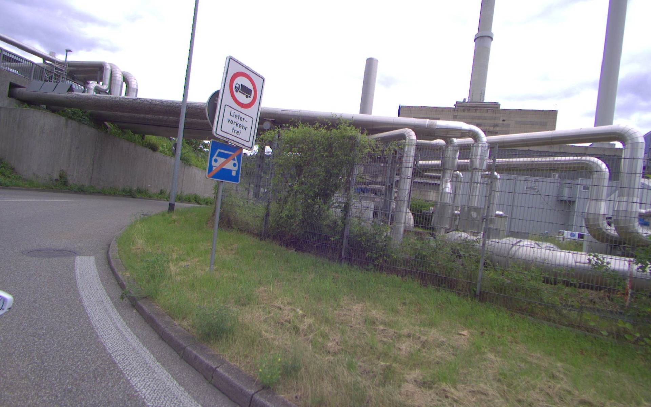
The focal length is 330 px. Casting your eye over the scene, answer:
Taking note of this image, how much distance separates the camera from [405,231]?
1641cm

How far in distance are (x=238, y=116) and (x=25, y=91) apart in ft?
77.3

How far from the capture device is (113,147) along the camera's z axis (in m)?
23.8

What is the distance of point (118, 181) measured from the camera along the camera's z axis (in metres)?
24.6

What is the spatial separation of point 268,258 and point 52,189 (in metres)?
18.5

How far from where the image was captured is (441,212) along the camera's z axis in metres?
15.5

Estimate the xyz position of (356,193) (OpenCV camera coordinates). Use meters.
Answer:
(0.56, -0.36, 6.43)

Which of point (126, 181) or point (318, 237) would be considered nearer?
point (318, 237)

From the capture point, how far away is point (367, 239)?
651 cm

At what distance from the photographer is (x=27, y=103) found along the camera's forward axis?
21.6 metres

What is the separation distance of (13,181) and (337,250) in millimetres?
19255

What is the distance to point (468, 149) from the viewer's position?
19.0 ft

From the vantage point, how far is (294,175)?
25.2 ft

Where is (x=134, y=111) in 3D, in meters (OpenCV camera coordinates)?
(-11.49, -5.82, 20.00)

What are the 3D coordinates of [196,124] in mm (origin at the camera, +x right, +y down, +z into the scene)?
(-8106, -5227, 20744)

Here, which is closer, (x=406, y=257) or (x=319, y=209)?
(x=406, y=257)

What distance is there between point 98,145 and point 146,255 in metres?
20.6

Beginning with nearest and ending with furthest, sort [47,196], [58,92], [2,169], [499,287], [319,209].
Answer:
[499,287], [319,209], [47,196], [2,169], [58,92]

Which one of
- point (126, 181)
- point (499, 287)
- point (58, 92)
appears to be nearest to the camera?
point (499, 287)

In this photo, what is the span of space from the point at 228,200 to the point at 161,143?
25.8m

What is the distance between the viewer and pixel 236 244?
7660 mm

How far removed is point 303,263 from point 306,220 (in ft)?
4.36
